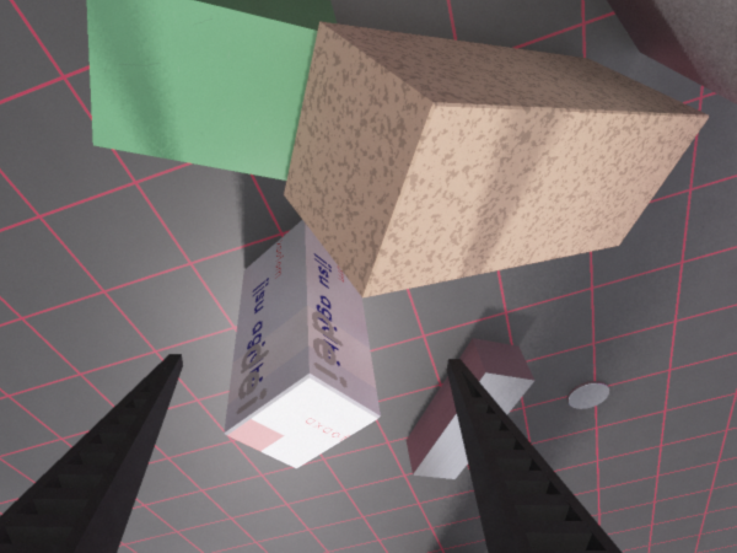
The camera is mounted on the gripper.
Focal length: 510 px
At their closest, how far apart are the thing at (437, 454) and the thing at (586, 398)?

Roughly 50 millimetres.

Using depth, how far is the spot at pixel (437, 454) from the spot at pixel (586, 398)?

Roughly 94 millimetres.

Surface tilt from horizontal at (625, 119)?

Roughly 26°.

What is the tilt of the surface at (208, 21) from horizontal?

Roughly 0°.

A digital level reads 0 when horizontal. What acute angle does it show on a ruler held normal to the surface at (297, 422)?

Roughly 90°.

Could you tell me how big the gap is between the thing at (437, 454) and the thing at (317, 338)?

Roughly 82 millimetres.

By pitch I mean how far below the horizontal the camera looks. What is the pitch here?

Roughly 50°.

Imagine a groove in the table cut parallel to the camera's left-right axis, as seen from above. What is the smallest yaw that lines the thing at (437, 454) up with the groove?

Roughly 71°.

